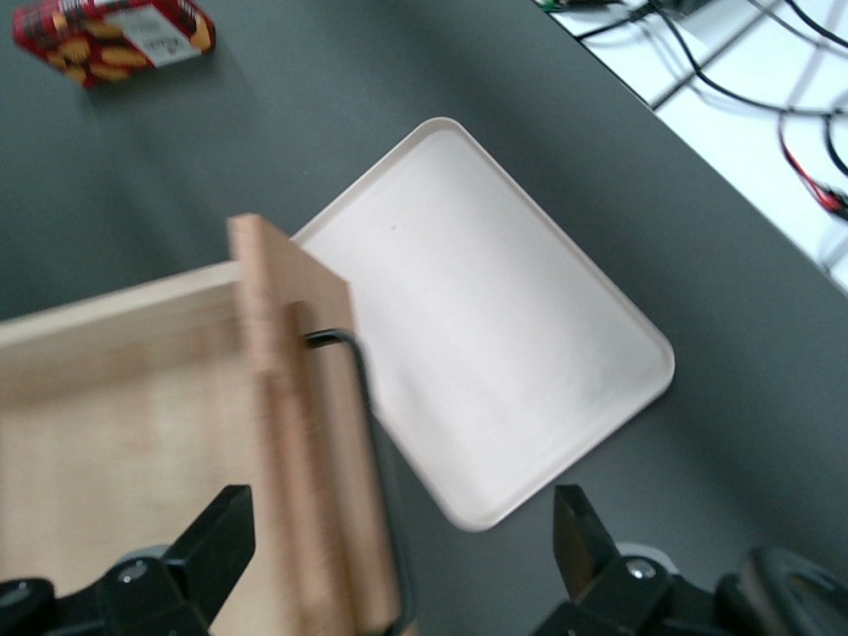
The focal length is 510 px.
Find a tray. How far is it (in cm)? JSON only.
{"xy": [505, 346], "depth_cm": 53.3}
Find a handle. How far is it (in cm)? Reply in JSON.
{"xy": [363, 387], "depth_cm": 28.7}
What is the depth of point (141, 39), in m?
0.655
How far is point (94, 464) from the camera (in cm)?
34.2
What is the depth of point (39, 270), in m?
0.689
